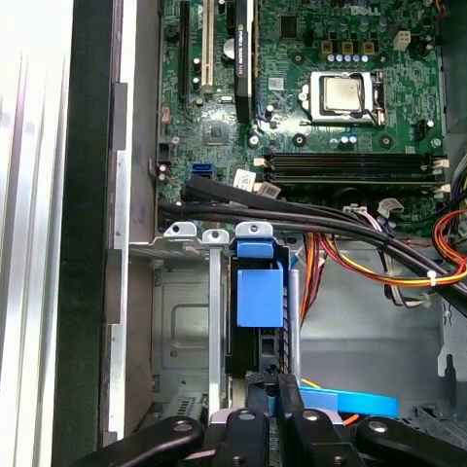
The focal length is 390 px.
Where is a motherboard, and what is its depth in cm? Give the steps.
Position in the image: (301, 101)
Opposite edges: (160, 109), (442, 109)
Span in the image = 442 − 160 = 282 px
Actual span ≈ 24.6 cm
Depth = focal length × actual span / span in the image = 390 × 24.6 / 282 = 34.0 cm
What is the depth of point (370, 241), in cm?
26.2
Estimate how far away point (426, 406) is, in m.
0.32
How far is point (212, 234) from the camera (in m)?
0.18
